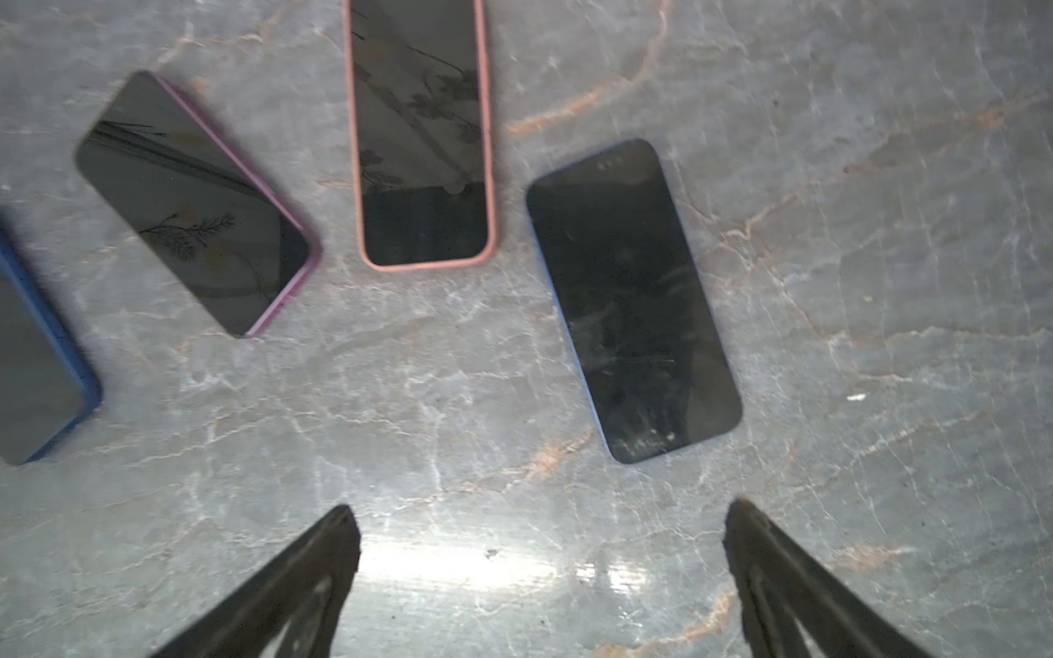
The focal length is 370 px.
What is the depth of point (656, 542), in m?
0.194
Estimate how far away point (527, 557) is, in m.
0.200
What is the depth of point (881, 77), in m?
0.186
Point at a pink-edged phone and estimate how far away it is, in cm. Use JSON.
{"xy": [418, 76], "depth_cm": 19.8}
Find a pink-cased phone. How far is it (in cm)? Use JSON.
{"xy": [484, 58], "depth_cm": 19.4}
